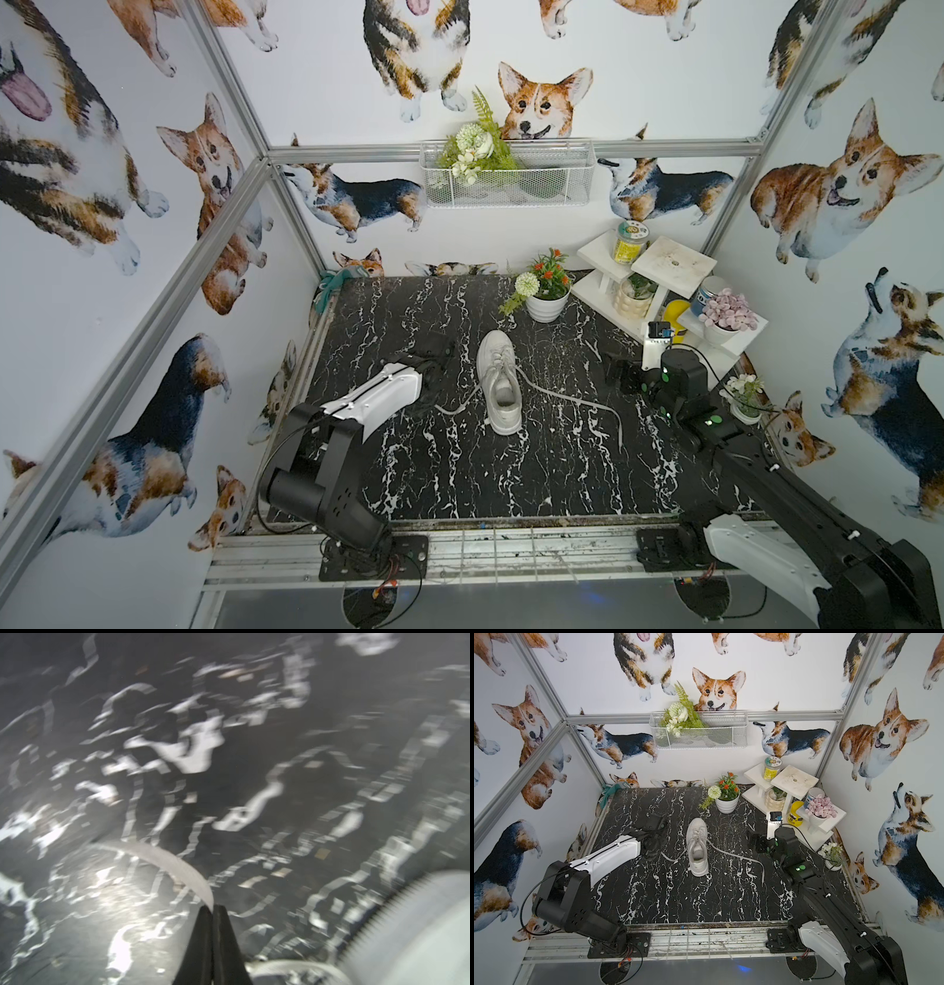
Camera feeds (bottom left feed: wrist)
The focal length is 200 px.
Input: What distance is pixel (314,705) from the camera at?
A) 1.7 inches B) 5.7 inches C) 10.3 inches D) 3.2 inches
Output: B) 5.7 inches
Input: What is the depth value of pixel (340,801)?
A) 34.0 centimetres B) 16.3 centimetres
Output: B) 16.3 centimetres
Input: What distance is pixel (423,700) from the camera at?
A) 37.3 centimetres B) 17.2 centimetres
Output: B) 17.2 centimetres
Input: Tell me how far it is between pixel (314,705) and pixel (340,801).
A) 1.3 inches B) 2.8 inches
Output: B) 2.8 inches
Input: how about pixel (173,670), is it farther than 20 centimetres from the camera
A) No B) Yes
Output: A) No
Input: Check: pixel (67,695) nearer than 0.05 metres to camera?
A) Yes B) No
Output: B) No
